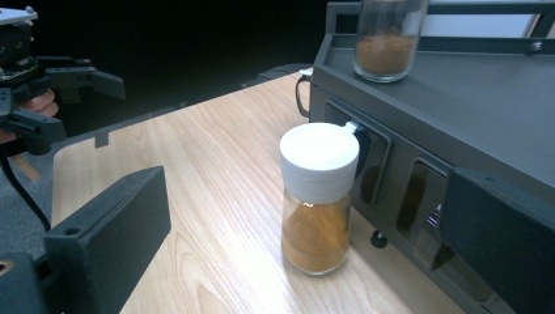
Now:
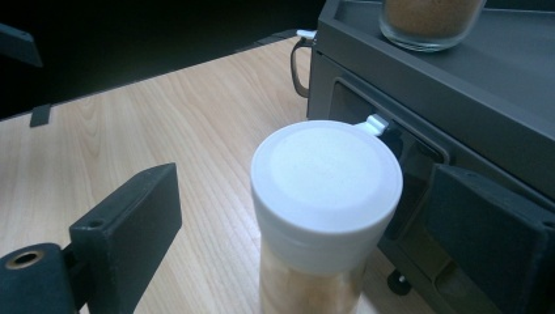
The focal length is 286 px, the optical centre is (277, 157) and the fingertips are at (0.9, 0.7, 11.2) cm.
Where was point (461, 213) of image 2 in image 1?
[392, 139]
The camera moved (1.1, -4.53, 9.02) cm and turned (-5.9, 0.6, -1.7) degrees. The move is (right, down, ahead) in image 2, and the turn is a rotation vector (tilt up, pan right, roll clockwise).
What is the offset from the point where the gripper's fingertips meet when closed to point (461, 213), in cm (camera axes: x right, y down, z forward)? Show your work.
In image 1: (392, 139)
Lens distortion: small
Without the rotation = (392, 139) rotated by (5.9, -0.6, 1.7) degrees = (391, 113)
Shift in y = 113 - 213 = -100 px
Pixels from centre = 113 - 157 = -44 px
Depth = (focal length · move down - pixels from centre · move ahead) / shift = (286 · (-4.53) - (-44) · 9.02) / (-100) = (-1295.58 - (-396.88)) / (-100) = -898.7 / (-100) = 9.0 cm
Right of the camera = (x - centre x) · depth / focal length = (461 - 277) · 9.0 / 286 = 5.8 cm
Down from the camera = (y - centre y) · depth / focal length = (213 - 157) · 9.0 / 286 = 1.8 cm
From the fingertips = (right, down, depth) - fingertips = (5.8, 1.8, 9.0) - (0.9, 0.7, 11.2) = (4.9, 1.1, -2.2) cm
Between the fingers? maybe
